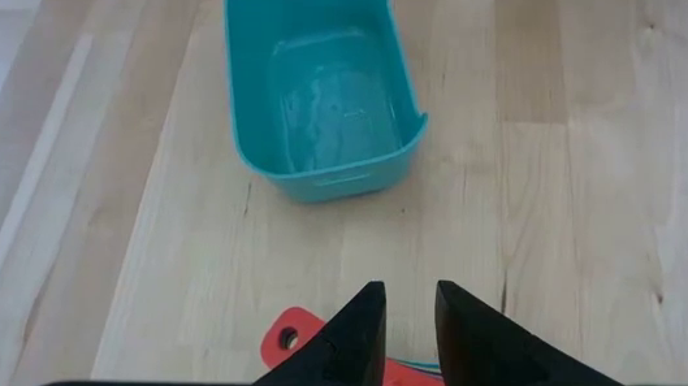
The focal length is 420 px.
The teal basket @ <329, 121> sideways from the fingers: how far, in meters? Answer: 0.038 m left
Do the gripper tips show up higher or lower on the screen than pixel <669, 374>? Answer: higher
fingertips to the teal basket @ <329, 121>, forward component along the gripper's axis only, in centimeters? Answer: 20.4 cm
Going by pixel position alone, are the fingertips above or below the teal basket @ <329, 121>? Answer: below
